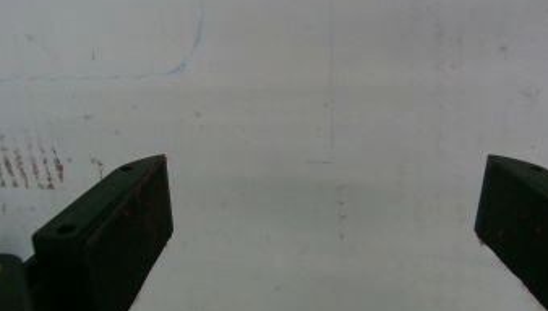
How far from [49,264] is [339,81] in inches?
6.27

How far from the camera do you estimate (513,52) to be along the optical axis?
165 mm

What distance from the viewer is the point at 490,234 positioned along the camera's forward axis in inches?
3.56

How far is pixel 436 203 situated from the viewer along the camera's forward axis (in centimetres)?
19.3

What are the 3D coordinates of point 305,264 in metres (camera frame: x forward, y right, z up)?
(0.225, 0.020, -0.070)

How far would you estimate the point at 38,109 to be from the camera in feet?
0.830

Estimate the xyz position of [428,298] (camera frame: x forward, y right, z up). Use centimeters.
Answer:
(20.8, 9.3, -8.6)

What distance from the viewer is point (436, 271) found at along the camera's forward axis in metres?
0.202

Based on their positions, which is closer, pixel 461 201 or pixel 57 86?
pixel 461 201

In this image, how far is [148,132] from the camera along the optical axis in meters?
0.231

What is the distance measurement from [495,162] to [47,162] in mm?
284

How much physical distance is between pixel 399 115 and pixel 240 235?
125mm

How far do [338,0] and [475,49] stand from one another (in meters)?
0.073

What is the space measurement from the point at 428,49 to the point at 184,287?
22.3 centimetres

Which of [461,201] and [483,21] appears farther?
[461,201]

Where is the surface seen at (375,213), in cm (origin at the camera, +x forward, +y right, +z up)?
(20.4, 5.9, -3.4)

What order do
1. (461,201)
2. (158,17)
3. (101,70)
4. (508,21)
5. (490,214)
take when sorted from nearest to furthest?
(490,214), (508,21), (461,201), (158,17), (101,70)

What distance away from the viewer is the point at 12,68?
0.250 m

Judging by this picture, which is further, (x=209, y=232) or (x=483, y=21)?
(x=209, y=232)

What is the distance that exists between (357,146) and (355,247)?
0.063 meters

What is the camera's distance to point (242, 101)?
8.19 inches

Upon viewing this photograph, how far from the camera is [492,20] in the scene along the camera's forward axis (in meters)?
0.163

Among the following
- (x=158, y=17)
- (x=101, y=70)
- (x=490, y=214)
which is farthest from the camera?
(x=101, y=70)
